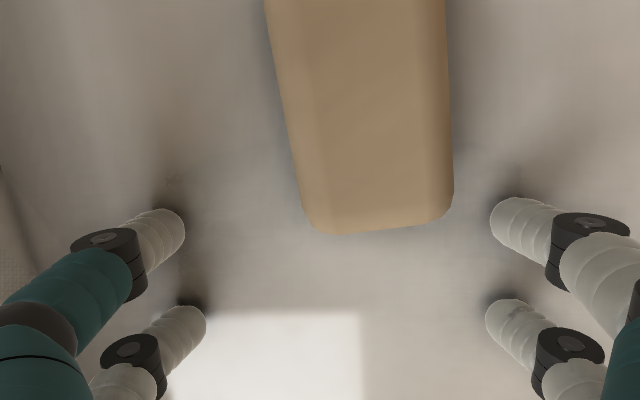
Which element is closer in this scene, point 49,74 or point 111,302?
point 111,302

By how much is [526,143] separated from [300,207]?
0.07 m

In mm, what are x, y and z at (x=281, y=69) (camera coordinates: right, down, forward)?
(-10, -33, 99)

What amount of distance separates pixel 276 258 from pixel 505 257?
0.258 ft

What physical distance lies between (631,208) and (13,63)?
0.20 m

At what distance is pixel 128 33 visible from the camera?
11.5 centimetres

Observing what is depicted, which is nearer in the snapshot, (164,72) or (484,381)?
(164,72)

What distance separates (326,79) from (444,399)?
13.3 cm

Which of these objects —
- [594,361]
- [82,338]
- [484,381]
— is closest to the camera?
[82,338]

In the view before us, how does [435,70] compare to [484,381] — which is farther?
[484,381]

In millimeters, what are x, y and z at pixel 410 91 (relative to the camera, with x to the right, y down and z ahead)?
(22, -26, 96)

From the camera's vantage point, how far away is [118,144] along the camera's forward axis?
127 millimetres

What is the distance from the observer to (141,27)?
114 millimetres

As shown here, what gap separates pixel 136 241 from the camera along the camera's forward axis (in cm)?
10.6

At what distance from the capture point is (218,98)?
0.12 metres

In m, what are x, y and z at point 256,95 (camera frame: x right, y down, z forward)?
(-0.019, -0.032, 0.120)

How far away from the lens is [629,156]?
0.397 feet

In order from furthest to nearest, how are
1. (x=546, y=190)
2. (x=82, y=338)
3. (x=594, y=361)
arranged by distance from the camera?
(x=546, y=190) → (x=594, y=361) → (x=82, y=338)

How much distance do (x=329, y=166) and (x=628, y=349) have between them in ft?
0.23

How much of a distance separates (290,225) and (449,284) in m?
0.06

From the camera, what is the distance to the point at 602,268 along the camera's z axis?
0.270 ft

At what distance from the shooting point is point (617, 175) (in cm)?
12.3

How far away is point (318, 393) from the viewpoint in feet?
0.52
